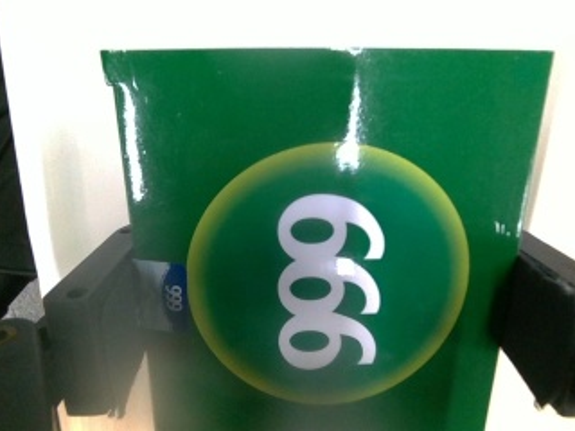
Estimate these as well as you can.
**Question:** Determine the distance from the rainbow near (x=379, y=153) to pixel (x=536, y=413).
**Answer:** no rainbow visible

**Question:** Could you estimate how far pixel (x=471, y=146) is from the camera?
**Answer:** ~6.9 cm

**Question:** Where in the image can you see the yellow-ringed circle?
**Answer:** (x=324, y=279)

